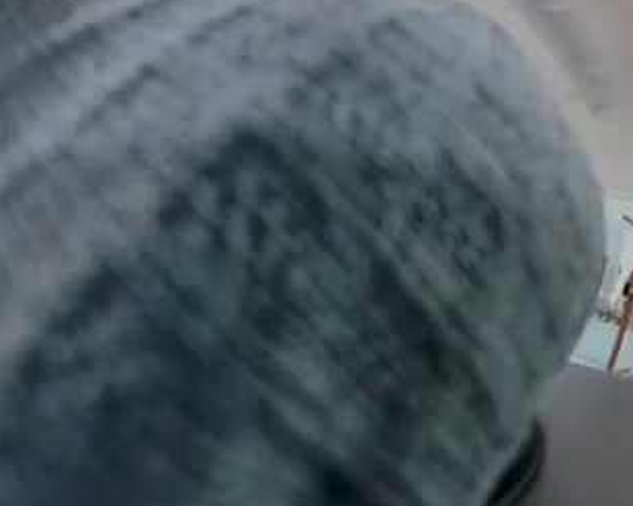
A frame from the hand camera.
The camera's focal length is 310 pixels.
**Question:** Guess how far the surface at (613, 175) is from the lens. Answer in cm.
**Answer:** 381 cm.

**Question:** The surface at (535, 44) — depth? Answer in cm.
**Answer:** 260 cm.

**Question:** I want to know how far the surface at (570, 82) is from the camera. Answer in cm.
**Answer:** 321 cm.

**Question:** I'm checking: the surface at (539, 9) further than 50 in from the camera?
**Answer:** Yes.

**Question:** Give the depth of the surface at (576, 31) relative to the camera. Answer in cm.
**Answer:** 217 cm.

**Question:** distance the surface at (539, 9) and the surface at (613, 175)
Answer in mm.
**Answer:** 3366 mm.

